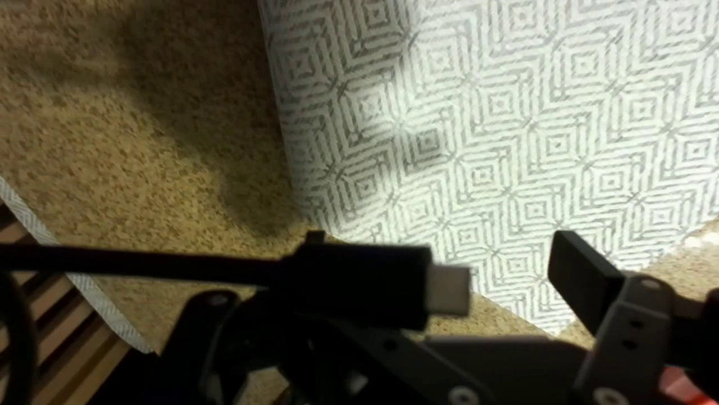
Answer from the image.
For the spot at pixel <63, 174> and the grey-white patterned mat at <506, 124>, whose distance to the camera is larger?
The spot at pixel <63, 174> is further.
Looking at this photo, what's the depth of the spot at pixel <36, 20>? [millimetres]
Close to 362 mm.
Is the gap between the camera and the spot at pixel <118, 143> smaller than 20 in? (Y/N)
Y.
